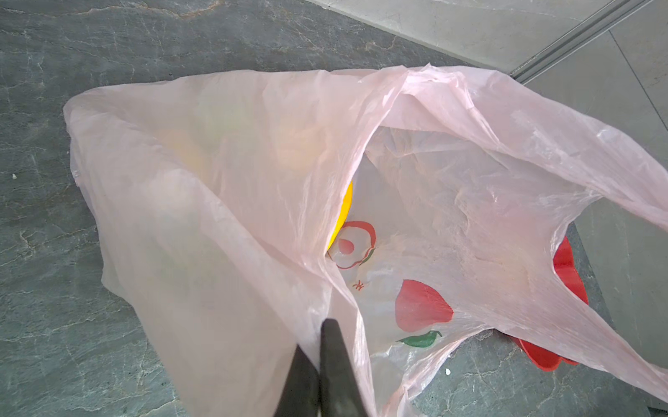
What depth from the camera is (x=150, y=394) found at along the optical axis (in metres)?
0.243

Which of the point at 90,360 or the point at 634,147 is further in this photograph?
the point at 90,360

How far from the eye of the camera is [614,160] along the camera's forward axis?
157mm

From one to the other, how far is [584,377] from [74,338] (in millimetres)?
707

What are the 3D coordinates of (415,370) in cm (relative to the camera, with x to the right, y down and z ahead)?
(6.9, 12.7, 25.6)

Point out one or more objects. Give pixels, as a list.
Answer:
- banana (343, 216)
- plate (567, 272)

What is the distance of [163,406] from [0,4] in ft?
1.315

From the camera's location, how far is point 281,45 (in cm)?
40.7

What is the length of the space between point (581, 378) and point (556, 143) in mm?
535

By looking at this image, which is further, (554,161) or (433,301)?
(433,301)

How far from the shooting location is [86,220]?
0.814ft

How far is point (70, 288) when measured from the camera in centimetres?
23.4

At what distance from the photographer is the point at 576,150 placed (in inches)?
6.45

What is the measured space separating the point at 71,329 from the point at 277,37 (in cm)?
40.5

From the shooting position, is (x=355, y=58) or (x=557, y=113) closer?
(x=557, y=113)

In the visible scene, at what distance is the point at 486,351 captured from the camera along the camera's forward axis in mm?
430

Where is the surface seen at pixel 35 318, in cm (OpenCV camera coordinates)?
(-23.6, 8.1, 22.0)

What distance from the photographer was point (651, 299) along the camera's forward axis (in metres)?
0.612
